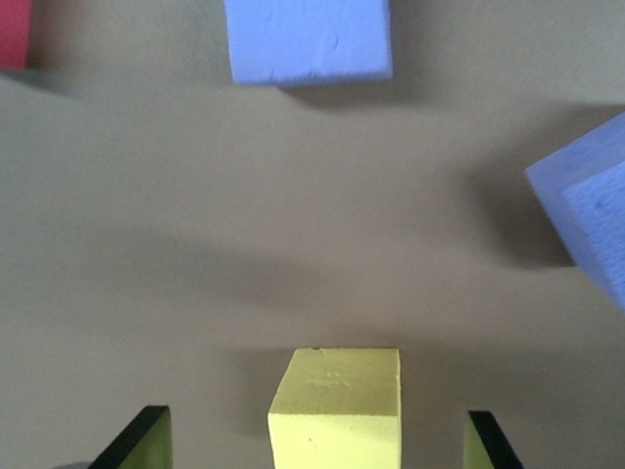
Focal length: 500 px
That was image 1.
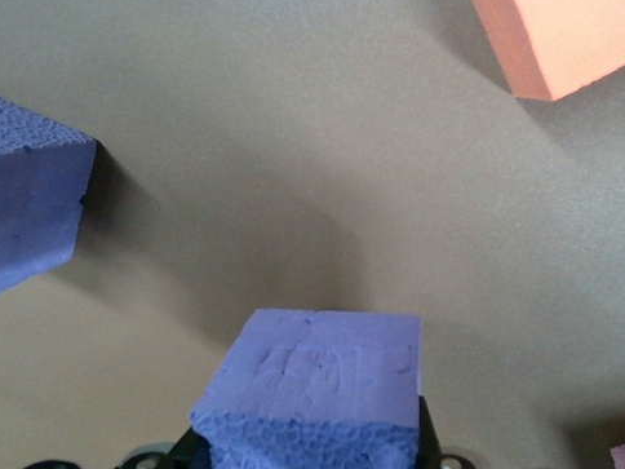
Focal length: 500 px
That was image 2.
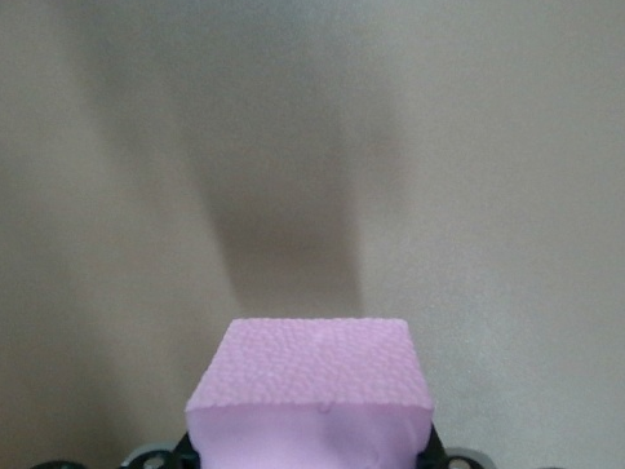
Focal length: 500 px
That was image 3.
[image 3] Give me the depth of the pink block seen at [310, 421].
about 118 mm
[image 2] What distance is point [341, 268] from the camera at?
about 217 mm
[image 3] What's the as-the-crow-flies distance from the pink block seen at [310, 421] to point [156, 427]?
about 196 mm
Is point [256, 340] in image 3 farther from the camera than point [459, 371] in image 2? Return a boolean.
false
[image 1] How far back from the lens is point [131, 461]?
about 126 mm
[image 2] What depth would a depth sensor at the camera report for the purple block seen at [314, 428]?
about 122 mm
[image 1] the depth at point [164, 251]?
about 282 mm
